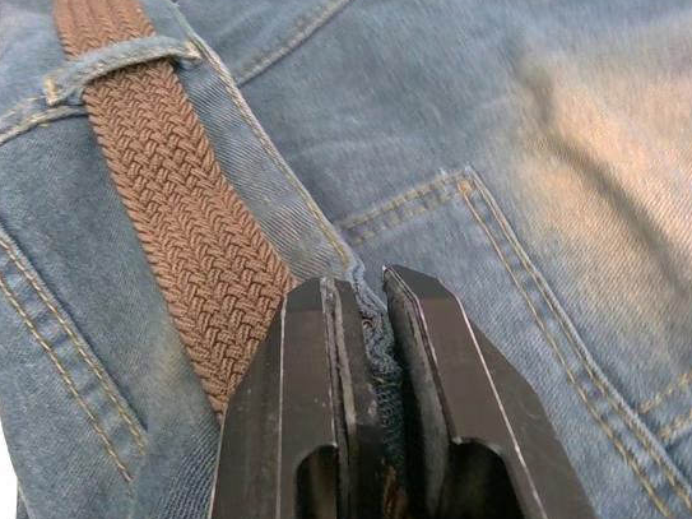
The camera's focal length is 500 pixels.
- Give me the depth of the spot at pixel (52, 245). (Unit: millimetres) Just the number.
= 113
- Can you see whether the spot at pixel (417, 165) or the spot at pixel (634, 376) is farther from the camera?
= spot at pixel (417, 165)
- Tell me which of the spot at pixel (524, 276) and the spot at pixel (394, 32) sits nearer to the lens.
= spot at pixel (524, 276)
